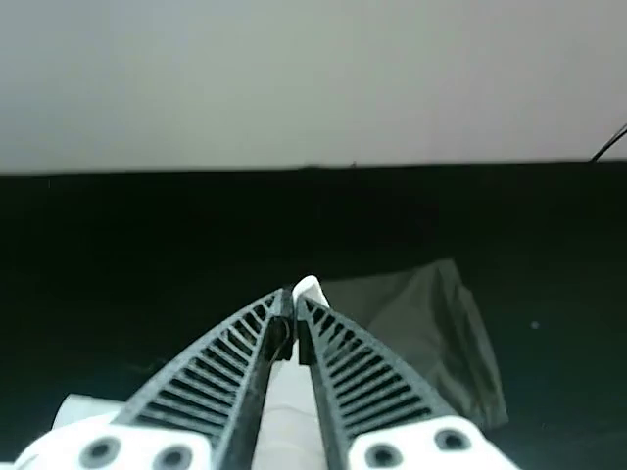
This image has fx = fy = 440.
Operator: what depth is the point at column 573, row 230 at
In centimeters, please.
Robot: 49.4 centimeters or so.
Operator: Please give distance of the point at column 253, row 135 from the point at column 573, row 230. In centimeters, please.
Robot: It comes to 36.7 centimeters.
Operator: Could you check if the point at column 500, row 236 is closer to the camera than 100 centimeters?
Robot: yes
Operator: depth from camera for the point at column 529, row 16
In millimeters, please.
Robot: About 390 millimeters.
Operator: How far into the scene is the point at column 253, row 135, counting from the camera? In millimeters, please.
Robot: Close to 462 millimeters.
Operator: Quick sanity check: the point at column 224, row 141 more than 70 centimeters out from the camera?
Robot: no
